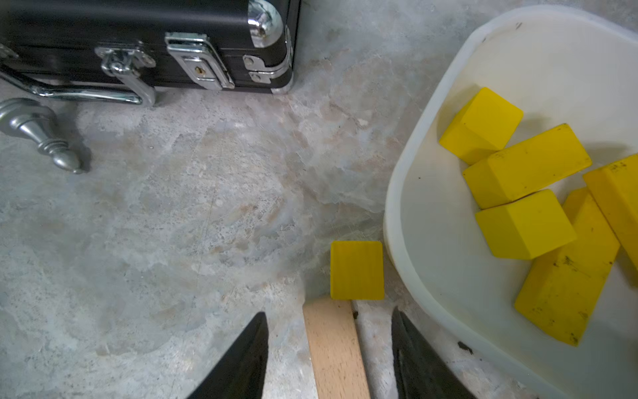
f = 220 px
Question: aligned with the white tub located at column 396, row 207 within 2 cm?
Answer: no

Question: How much lateral travel brings the tool tip in line with the black case located at column 138, row 20?
Answer: 10.5 cm to the left

Question: I need the distance from the fingertips to the pale wooden bar located at column 336, row 352.
Answer: 4.9 cm

Question: What is the depth value of the black case located at column 138, row 20?
Answer: 12.4 cm

Question: How far is the black case located at column 138, row 20 from the tool's pointing line, up or down, in the wrist camera image?
Answer: 11.4 cm up

